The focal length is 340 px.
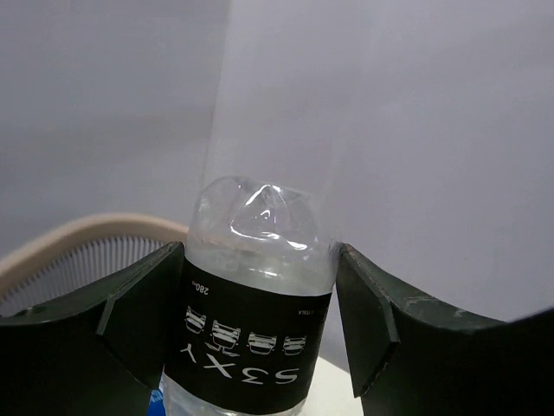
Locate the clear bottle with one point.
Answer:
(260,243)

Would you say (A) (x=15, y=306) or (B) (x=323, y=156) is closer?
(A) (x=15, y=306)

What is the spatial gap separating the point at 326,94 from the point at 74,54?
352 millimetres

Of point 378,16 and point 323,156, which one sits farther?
point 323,156

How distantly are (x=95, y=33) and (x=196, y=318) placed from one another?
401 mm

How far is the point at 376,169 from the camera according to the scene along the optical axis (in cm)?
54.6

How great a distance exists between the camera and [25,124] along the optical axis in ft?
1.158

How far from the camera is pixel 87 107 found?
0.409m

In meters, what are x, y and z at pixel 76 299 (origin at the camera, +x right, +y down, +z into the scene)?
(-0.048, 0.022, 0.084)

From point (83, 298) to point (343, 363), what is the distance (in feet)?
2.129

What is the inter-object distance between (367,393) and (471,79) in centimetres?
48.5

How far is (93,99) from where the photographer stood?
1.350 ft

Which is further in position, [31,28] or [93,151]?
[93,151]

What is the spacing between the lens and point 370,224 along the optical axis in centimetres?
57.9

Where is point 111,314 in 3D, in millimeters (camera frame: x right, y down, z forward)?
(-38, 25, 81)

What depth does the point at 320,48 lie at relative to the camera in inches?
20.61

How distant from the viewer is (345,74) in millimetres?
520

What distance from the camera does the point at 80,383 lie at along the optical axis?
70 millimetres
